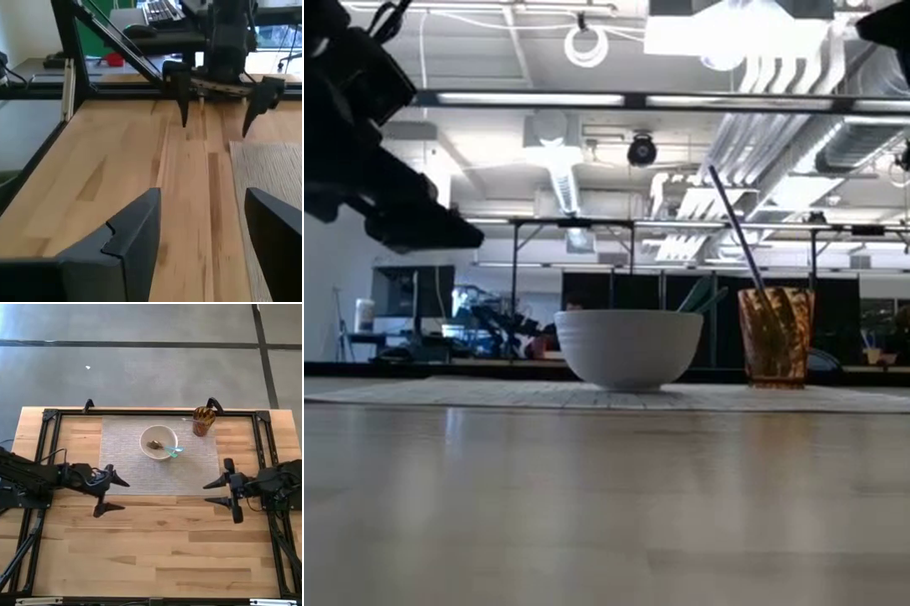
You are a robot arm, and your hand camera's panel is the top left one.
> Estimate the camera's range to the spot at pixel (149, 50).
96.5 cm
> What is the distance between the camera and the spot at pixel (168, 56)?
97.9 cm
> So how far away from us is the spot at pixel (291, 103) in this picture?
64.4 cm
